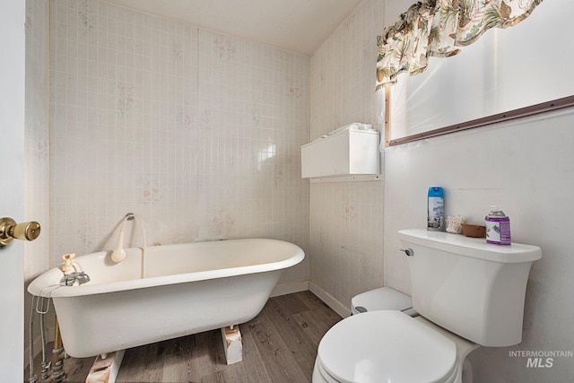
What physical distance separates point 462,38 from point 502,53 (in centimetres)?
17

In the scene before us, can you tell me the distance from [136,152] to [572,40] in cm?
247

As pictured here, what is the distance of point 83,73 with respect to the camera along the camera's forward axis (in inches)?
69.1

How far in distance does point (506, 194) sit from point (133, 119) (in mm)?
2415

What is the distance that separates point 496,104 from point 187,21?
2.27 meters

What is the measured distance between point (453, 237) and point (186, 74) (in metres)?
2.25

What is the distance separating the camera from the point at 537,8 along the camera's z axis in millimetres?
883

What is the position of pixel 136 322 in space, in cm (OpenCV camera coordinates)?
(-79, 69, 123)

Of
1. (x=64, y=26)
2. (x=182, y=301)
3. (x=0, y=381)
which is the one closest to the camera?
(x=0, y=381)

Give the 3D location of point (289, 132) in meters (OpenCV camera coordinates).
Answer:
(0.02, -0.61, 2.41)

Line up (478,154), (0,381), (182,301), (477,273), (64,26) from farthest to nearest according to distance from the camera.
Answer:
(64,26) → (182,301) → (478,154) → (477,273) → (0,381)

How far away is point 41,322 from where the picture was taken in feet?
3.98

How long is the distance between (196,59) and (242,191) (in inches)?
48.6

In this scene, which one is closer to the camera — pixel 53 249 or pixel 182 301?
pixel 182 301

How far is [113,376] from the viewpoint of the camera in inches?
49.8

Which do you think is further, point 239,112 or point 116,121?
point 239,112

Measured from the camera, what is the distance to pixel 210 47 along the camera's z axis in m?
2.11

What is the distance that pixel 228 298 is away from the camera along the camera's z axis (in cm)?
140

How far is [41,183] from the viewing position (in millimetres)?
1590

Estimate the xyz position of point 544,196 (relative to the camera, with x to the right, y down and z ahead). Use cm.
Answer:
(95, 2, 86)

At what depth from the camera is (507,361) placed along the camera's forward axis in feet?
3.12

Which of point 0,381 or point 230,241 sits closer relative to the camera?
point 0,381

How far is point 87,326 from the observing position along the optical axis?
3.79 ft
